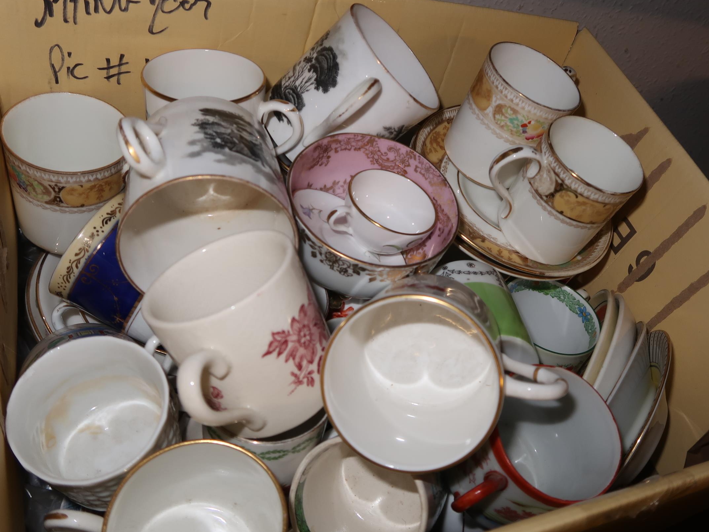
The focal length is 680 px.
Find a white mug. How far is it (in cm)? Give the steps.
Pixel: (241, 334)
Edges: (213, 243), (273, 434)
Apparent size = √((273 − 213)² + (434 − 243)²) = 200 px
Real size ≈ 7.6 cm
Distance = focal length × real size / apparent size = 680 × 7.6 / 200 = 25.8 cm
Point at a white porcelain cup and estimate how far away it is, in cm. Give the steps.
Pixel: (187, 512)
Edges: (46, 529), (284, 501)
Apparent size = √((284 − 46)² + (529 − 501)²) = 240 px
Real size ≈ 10.2 cm
Distance = focal length × real size / apparent size = 680 × 10.2 / 240 = 28.9 cm
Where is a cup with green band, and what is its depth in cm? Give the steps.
Pixel: (496, 306)
Edges: (462, 261), (538, 363)
Apparent size = √((538 − 462)² + (363 − 261)²) = 127 px
Real size ≈ 6.2 cm
Distance = focal length × real size / apparent size = 680 × 6.2 / 127 = 33.2 cm
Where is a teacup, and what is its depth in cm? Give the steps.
Pixel: (422, 375)
Edges: (321, 390), (552, 372)
Apparent size = √((552 − 321)² + (390 − 372)²) = 232 px
Real size ≈ 9.6 cm
Distance = focal length × real size / apparent size = 680 × 9.6 / 232 = 28.1 cm
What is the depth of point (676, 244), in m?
0.36
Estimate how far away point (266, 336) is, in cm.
25.4
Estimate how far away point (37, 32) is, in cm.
32.1
